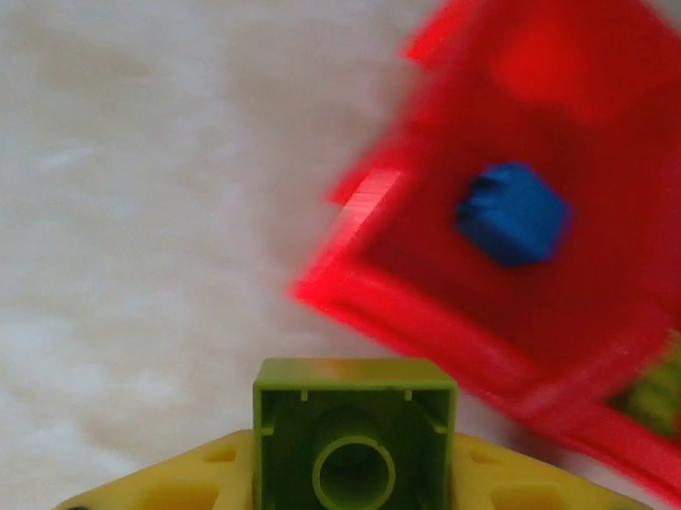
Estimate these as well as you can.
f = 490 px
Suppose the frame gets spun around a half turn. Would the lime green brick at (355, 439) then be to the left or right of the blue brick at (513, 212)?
right

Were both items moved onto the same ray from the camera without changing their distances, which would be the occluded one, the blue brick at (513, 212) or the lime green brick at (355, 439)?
the blue brick

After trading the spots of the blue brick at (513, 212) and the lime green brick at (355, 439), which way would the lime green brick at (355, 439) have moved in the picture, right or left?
right

